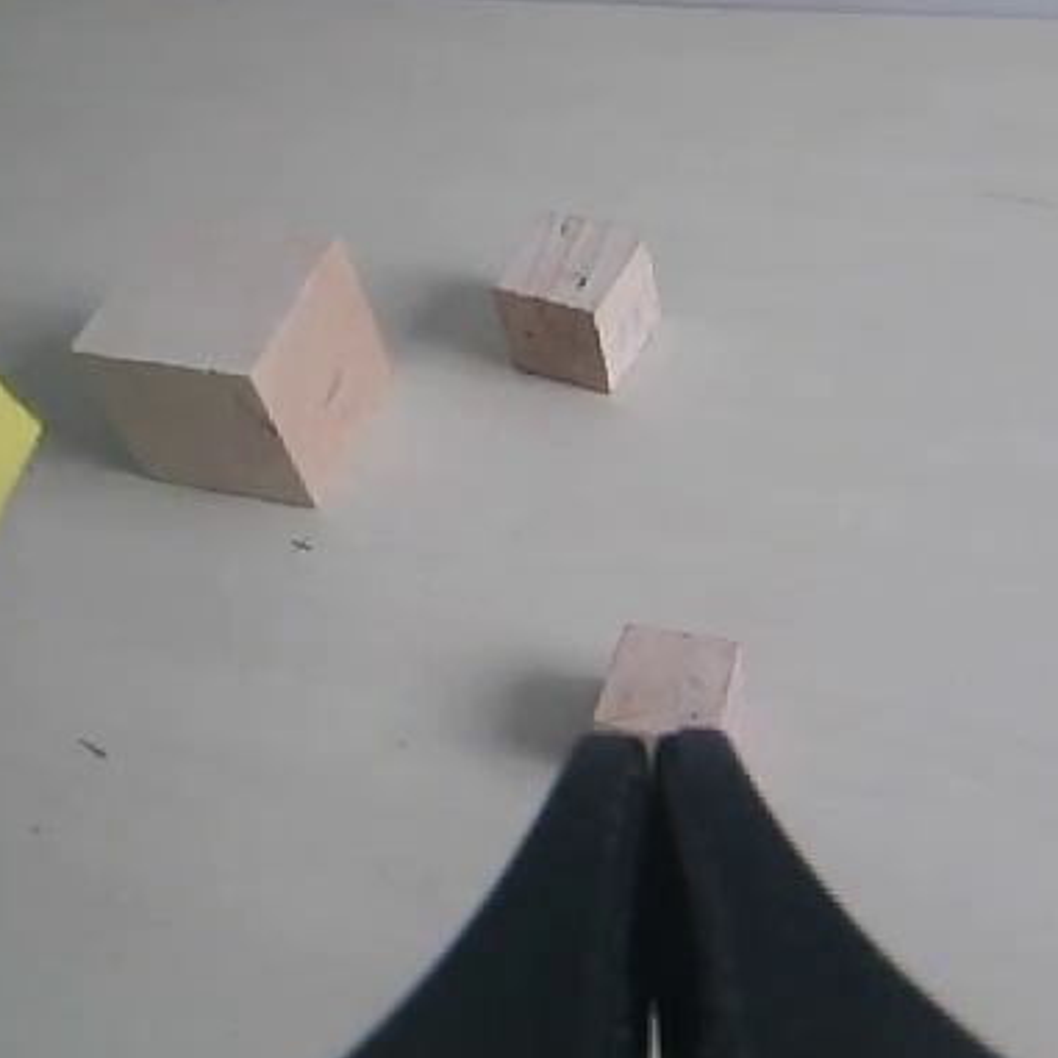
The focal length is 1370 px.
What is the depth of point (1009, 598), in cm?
48.6
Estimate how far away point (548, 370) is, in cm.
58.3
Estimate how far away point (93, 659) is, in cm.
52.3
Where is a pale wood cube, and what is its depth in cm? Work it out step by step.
Location: (240, 367)
Opposite edges: (181, 250), (321, 496)
Size in the image = √((321 − 181)² + (496 − 250)²) = 283 px
True size ≈ 11.1 cm
Depth = focal length × true size ÷ size in the image = 1370 × 11.1 ÷ 283 = 53.7 cm
